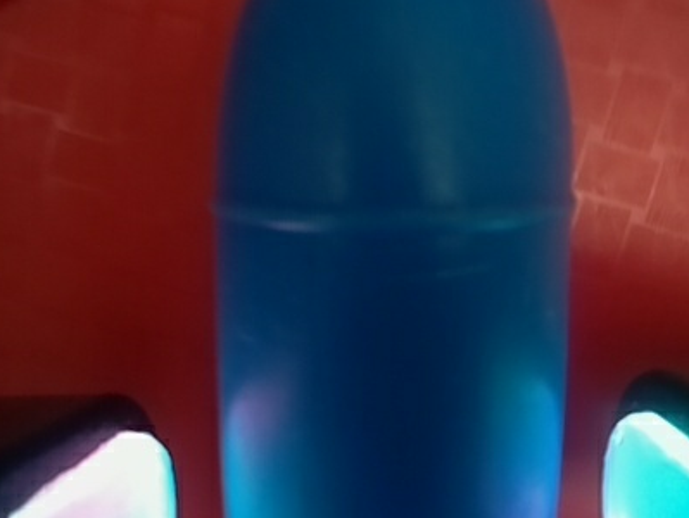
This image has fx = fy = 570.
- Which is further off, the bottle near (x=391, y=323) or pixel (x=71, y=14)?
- Farther: pixel (x=71, y=14)
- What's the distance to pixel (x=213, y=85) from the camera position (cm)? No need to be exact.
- It's 9 centimeters away.
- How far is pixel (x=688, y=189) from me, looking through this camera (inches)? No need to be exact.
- It's about 4 inches away.
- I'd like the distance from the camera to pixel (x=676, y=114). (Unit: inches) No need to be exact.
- That's 4 inches.
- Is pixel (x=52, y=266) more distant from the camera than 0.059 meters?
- yes
